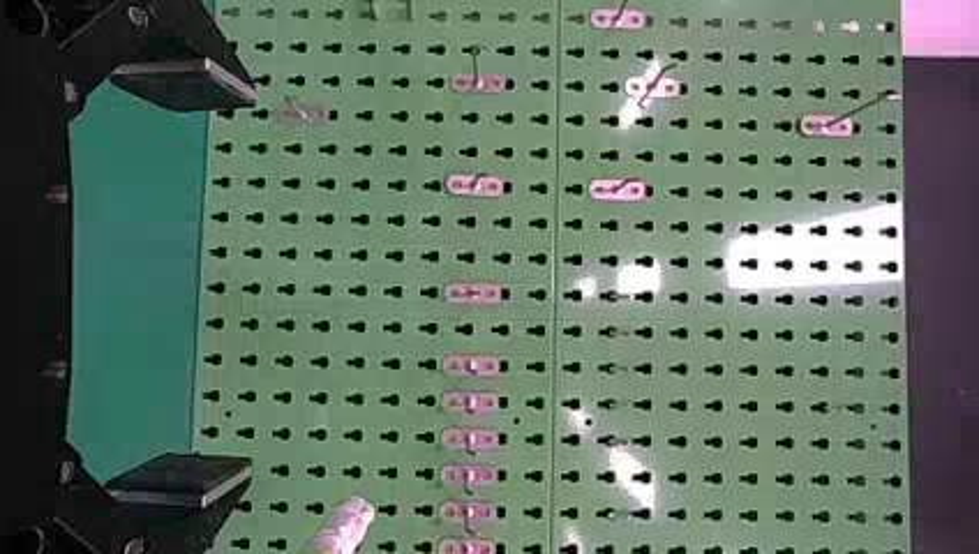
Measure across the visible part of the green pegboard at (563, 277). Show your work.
True size: about 98.6 cm
Opposite edges: (204, 277), (901, 277)
Size in pixels = 901 - 204 = 697 px
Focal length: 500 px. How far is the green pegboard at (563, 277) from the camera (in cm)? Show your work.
Depth = focal length * true size / size in pixels = 500 * 98.6 / 697 = 70.7 cm
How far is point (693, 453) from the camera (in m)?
0.688
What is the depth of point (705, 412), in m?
0.691
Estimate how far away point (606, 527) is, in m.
0.683
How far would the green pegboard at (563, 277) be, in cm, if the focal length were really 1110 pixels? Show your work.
Depth = focal length * true size / size in pixels = 1110 * 98.6 / 697 = 157.0 cm
